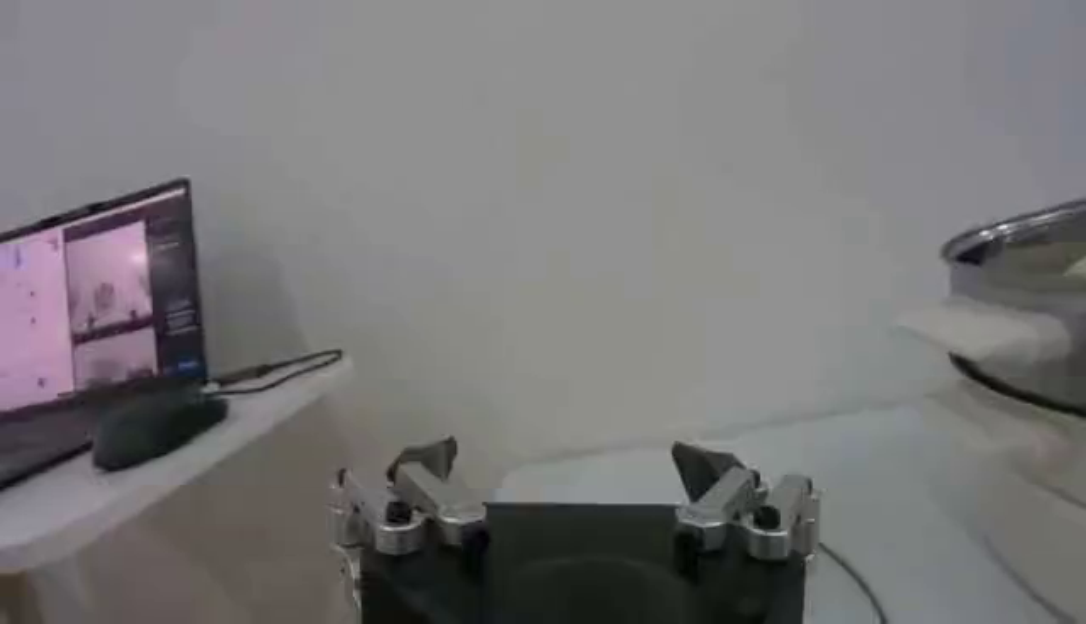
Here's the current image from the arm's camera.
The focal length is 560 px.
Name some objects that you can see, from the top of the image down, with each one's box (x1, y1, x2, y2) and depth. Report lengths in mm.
- black laptop: [0, 180, 207, 487]; 676 mm
- white pot with glass lid: [899, 200, 1086, 617]; 290 mm
- black computer mouse: [92, 392, 227, 471]; 408 mm

